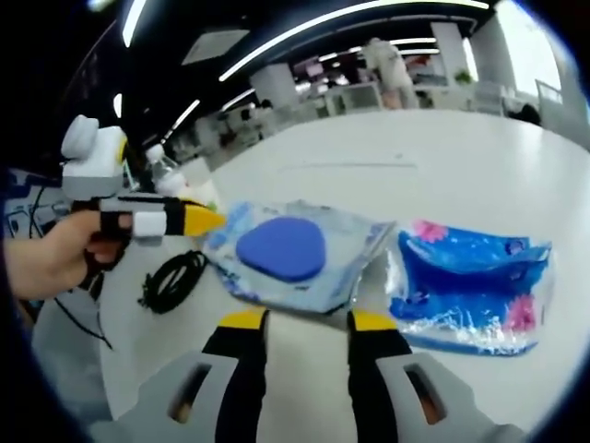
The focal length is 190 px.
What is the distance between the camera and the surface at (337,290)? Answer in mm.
Around 128 mm.

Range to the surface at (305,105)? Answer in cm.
Depth: 308.5 cm.

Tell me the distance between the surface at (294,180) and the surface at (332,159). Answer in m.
0.095 m

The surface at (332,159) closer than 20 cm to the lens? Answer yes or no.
No

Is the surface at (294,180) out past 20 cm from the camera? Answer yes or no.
Yes

